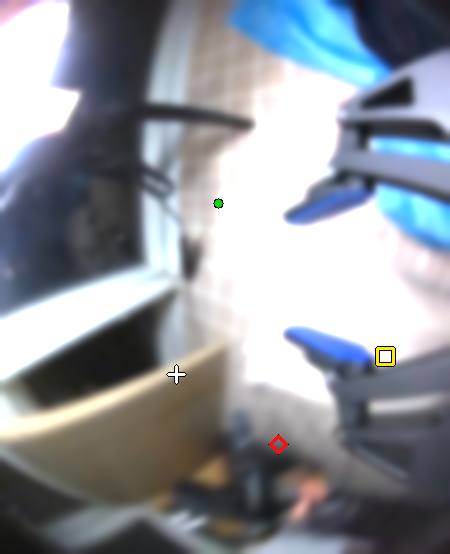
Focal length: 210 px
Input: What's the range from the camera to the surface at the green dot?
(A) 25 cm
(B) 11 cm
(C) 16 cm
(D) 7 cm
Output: (A)
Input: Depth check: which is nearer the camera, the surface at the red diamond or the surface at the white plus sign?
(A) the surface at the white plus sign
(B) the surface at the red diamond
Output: (A)
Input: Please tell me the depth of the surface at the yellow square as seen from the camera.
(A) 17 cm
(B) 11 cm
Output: (A)
